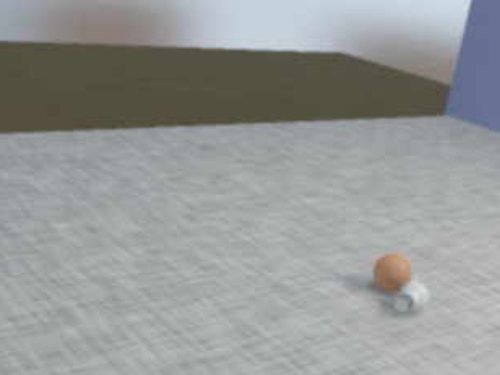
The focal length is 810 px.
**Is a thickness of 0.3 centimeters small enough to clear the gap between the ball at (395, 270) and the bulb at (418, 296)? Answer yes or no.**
Yes

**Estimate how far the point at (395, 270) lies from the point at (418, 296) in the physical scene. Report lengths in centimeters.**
3.7 centimeters

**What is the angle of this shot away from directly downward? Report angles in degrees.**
72 degrees

